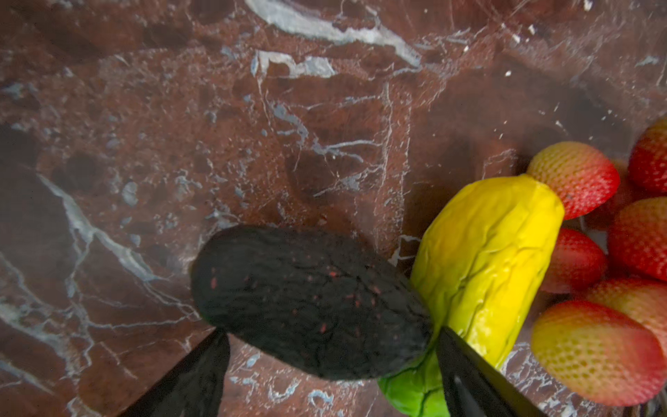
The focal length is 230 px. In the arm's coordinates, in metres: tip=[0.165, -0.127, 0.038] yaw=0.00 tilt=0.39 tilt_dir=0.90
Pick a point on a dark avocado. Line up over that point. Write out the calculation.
Dark avocado: pixel (306, 294)
Spot straight below the gripper: (330, 343)
Error right in the image ~ -0.011 m
Error up in the image ~ 0.028 m
Image right, in the arm's axes = (cos(yaw), sin(yaw)) = (cos(0.00), sin(0.00)) = (1.000, 0.000)
Image up, in the arm's axes = (-sin(yaw), cos(yaw)) = (0.000, 1.000)
Move = error right * image right + error up * image up = -0.011 * (1.000, 0.000) + 0.028 * (0.000, 1.000) = (-0.011, 0.028) m
New position = tip + move = (0.165, -0.127) + (-0.011, 0.028) = (0.154, -0.099) m
Distance to move = sqrt((-0.011)**2 + 0.028**2) = 0.030 m
Lined up before moving (within 0.02 m)? 0.030 >= 0.02, so no
